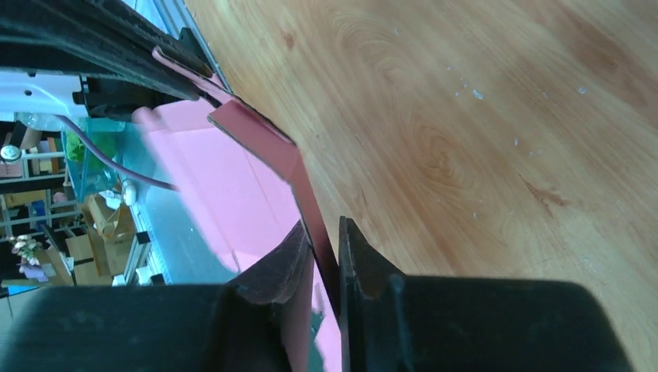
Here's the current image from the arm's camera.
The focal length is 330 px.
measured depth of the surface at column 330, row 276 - 0.110 m
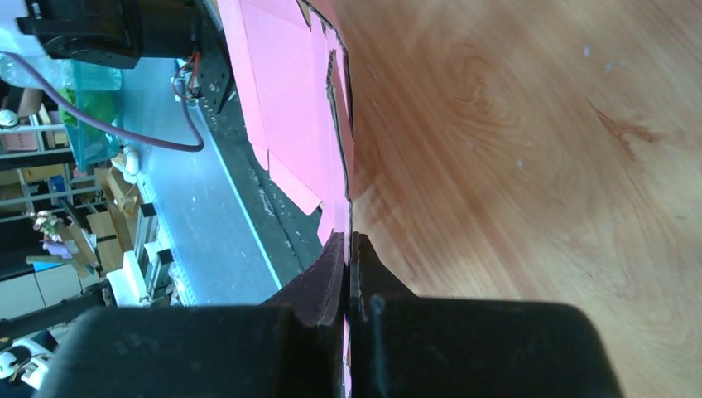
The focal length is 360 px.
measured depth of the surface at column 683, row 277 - 0.136 m
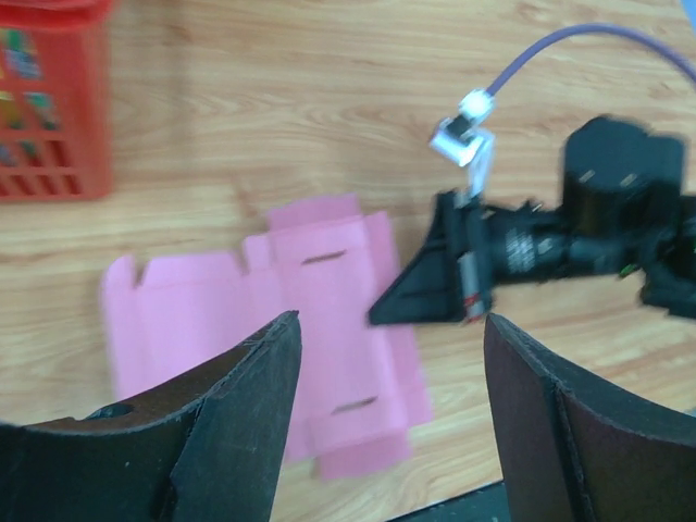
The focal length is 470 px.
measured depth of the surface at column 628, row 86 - 0.637 m
